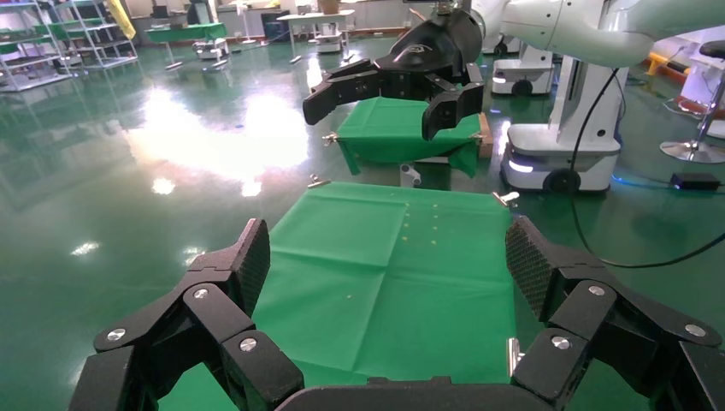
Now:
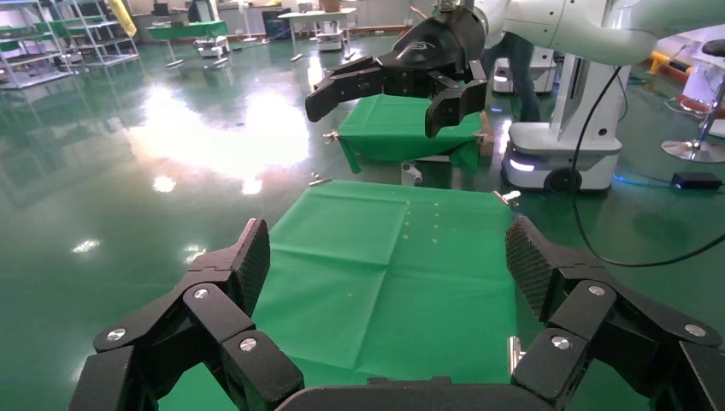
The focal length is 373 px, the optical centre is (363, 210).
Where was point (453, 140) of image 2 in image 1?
[452, 142]
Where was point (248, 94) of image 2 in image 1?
[247, 96]
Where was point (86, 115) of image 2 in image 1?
[85, 117]
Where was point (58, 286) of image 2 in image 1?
[57, 289]
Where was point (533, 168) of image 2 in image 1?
[531, 169]
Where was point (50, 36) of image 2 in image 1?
[49, 38]
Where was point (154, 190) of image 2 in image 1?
[153, 192]
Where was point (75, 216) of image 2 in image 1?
[74, 218]
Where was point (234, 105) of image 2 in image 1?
[233, 107]
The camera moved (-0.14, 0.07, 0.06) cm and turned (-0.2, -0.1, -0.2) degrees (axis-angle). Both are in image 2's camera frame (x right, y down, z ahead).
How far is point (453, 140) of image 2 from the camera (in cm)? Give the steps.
Same point in image 1: (452, 142)
Lens distortion: small
With the camera's turn undone = (452, 142) rotated by (0.2, 0.1, 0.2) degrees = (453, 141)
Parallax in y = 141 - 140 = 1 px, too small to triangulate
Depth by eye ~ 151.7 cm
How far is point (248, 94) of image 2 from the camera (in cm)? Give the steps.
Same point in image 1: (247, 96)
Lens distortion: small
With the camera's turn undone = (247, 96) rotated by (0.2, 0.1, 0.2) degrees = (248, 94)
Parallax in x = 248 - 248 = 0 px, too small to triangulate
Depth by eye ~ 452.3 cm
